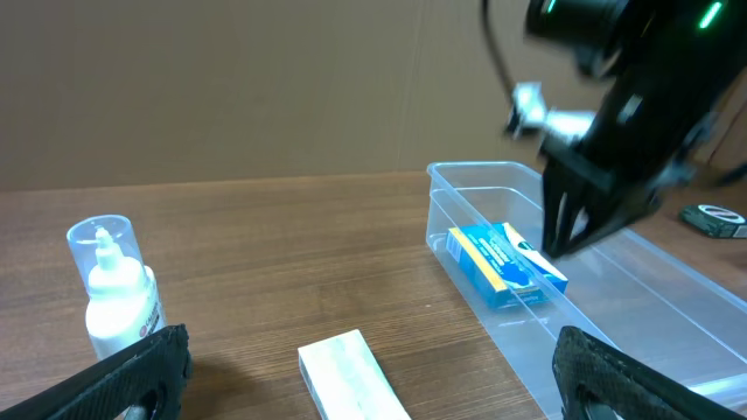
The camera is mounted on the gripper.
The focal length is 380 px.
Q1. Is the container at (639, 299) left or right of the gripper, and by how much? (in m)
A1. Approximately 0.229 meters right.

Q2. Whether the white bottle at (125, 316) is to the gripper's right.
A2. no

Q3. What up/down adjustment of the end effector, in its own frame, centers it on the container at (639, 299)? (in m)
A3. The up/down move of the end effector in its own frame that lines it up with the container at (639, 299) is 0.139 meters down.

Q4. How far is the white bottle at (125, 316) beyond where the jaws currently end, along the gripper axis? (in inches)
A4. Looks like 3.5 inches.

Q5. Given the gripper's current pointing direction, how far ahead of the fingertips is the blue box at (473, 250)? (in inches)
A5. 9.3 inches from the fingertips.

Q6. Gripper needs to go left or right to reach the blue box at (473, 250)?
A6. Looks like right.

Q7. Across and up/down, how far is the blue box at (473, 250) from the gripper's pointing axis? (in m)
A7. To center the blue box at (473, 250) on the tool axis, the gripper moves 0.094 meters right and 0.119 meters down.

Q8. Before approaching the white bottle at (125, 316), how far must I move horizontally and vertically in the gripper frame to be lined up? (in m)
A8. It's 0.137 meters left and 0.072 meters down in the gripper's frame.

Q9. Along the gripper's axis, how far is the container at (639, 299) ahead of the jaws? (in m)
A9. Looks like 0.188 meters.

